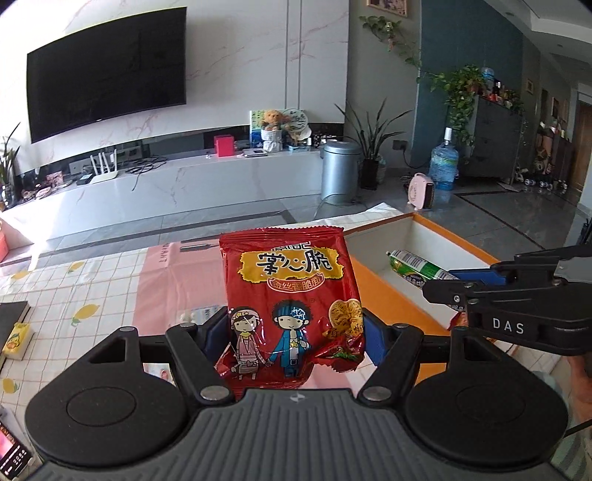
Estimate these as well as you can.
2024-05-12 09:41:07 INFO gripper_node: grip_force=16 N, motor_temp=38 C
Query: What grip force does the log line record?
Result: 16 N
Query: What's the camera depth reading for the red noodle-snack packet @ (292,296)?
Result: 0.125 m.
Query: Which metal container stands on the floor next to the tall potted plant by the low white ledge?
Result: A silver trash can
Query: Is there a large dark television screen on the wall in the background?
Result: Yes, a large dark screen is on the pale marbled wall.
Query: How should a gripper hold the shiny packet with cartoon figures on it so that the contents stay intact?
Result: Grip it gently by its sides, without squeezing hard, so the snack inside isn't crushed.
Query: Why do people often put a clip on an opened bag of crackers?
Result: It keeps air and moisture out so the crackers stay crisp for longer.
